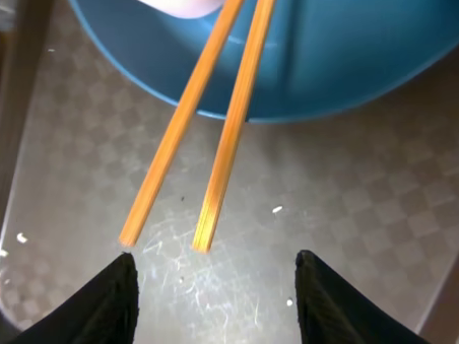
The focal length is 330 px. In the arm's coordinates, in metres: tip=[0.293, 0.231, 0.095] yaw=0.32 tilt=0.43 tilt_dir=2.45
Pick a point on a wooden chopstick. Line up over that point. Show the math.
Wooden chopstick: pixel (204, 68)
Where the gripper would land: (251, 208)
Gap right in the picture ≈ -0.014 m
Gap up in the picture ≈ 0.071 m
Picture right, in the arm's axes = (cos(yaw), sin(yaw)) = (cos(0.32), sin(0.32)) = (0.949, 0.315)
Picture up, in the arm's axes = (-sin(yaw), cos(yaw)) = (-0.315, 0.949)
Move = gap right * picture right + gap up * picture up = -0.014 * (0.949, 0.315) + 0.071 * (-0.315, 0.949) = (-0.036, 0.063) m
Goal = tip + move = (0.293, 0.231) + (-0.036, 0.063) = (0.257, 0.294) m
Length of the move = sqrt((-0.036)^2 + 0.063^2) = 0.073 m
Lined up before the move (within 0.02 m)? 0.073 >= 0.02, so no
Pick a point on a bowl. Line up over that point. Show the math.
Bowl: pixel (359, 35)
Where the gripper would land: (251, 208)
Gap right in the picture ≈ 0.055 m
Gap up in the picture ≈ 0.092 m
Picture right, in the arm's axes = (cos(yaw), sin(yaw)) = (cos(0.32), sin(0.32)) = (0.949, 0.315)
Picture up, in the arm's axes = (-sin(yaw), cos(yaw)) = (-0.315, 0.949)
Move = gap right * picture right + gap up * picture up = 0.055 * (0.949, 0.315) + 0.092 * (-0.315, 0.949) = (0.023, 0.105) m
Goal = tip + move = (0.293, 0.231) + (0.023, 0.105) = (0.316, 0.336) m
Length of the move = sqrt(0.023^2 + 0.105^2) = 0.107 m
Lined up before the move (within 0.02 m)? 0.107 >= 0.02, so no
